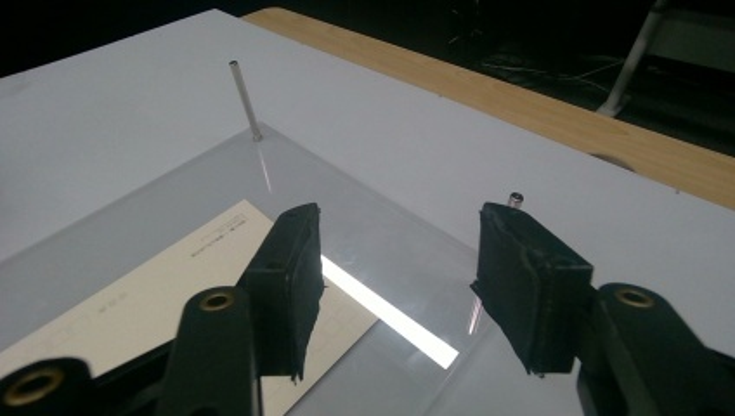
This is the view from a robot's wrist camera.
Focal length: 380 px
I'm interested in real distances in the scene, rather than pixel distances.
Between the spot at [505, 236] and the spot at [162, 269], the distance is 21.7 cm.
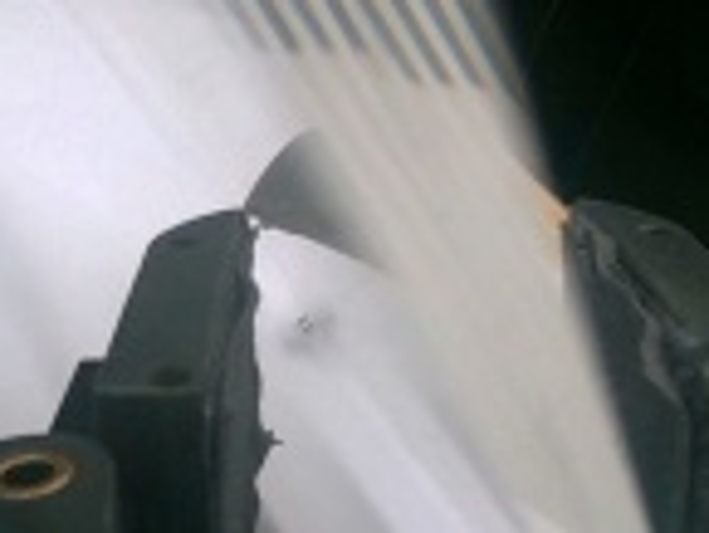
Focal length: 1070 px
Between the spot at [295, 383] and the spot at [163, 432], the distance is 31.1 cm.
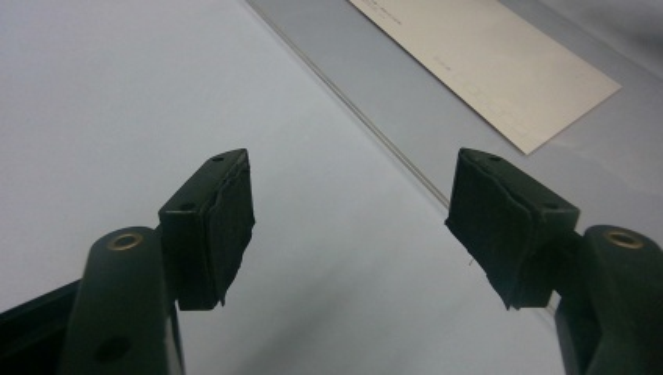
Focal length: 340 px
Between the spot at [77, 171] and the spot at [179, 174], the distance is 4.4 cm.
